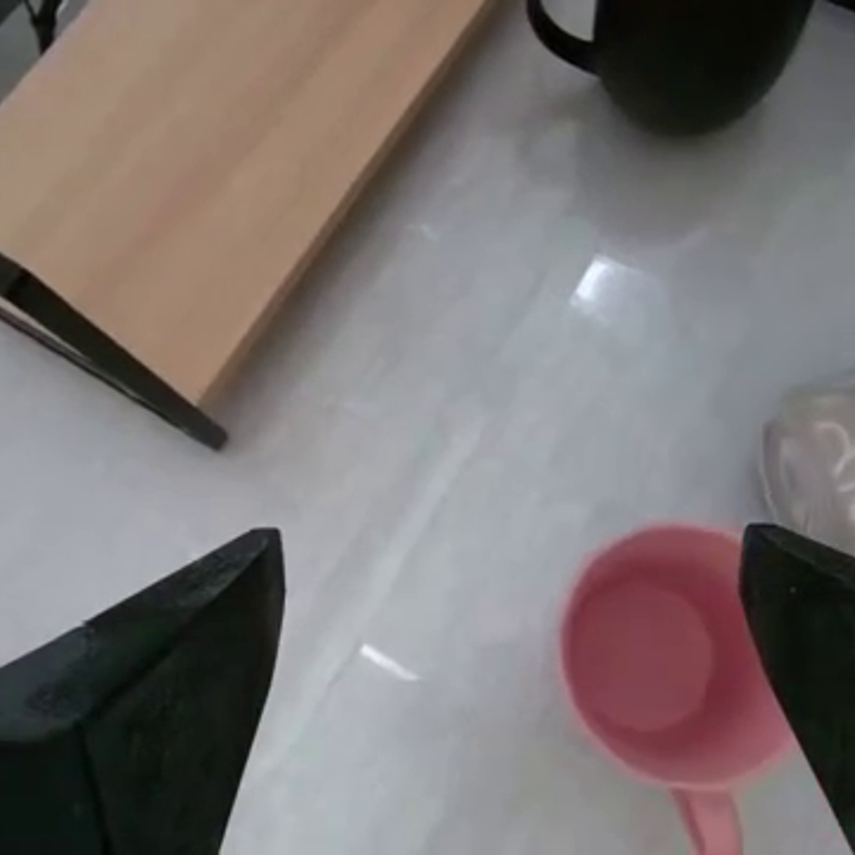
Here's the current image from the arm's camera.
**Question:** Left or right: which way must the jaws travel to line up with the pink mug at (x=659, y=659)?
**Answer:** right

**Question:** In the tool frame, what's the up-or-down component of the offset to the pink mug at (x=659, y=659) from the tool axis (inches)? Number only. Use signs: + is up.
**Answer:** -6.0

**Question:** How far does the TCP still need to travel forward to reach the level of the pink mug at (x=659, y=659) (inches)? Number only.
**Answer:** 7.4

